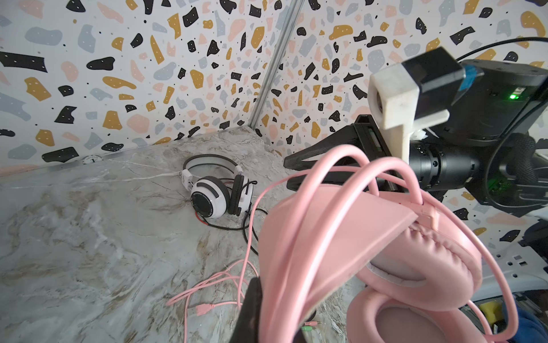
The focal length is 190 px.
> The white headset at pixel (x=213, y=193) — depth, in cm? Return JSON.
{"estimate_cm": 44.4}
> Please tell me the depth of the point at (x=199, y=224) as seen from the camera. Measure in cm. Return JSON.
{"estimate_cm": 47.9}
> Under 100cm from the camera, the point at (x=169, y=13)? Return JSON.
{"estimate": true}
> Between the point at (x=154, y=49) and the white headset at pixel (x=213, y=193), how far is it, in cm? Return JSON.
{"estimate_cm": 34.5}
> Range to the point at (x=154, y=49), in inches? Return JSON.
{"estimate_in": 17.8}
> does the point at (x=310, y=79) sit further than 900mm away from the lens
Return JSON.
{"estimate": false}
